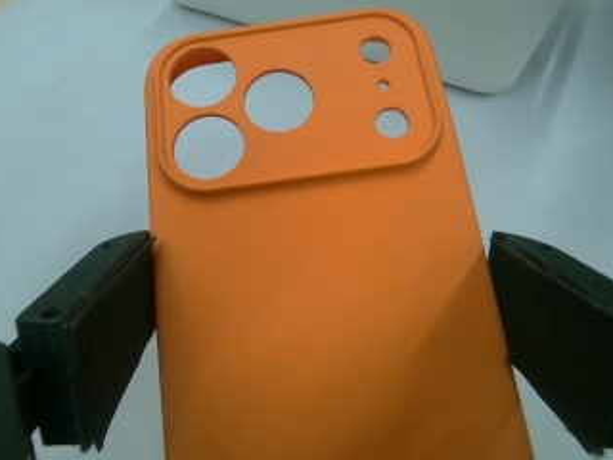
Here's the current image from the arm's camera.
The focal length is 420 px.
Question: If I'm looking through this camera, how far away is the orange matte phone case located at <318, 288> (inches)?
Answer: 3.3 inches.

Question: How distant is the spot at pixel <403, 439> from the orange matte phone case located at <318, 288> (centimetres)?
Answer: 3.2 centimetres.

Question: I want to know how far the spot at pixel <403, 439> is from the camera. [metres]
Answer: 0.079 metres.

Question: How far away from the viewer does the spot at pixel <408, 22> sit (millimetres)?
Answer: 97 millimetres.

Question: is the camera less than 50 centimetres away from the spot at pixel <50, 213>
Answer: Yes.

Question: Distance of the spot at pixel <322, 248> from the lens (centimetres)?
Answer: 8.6 centimetres.

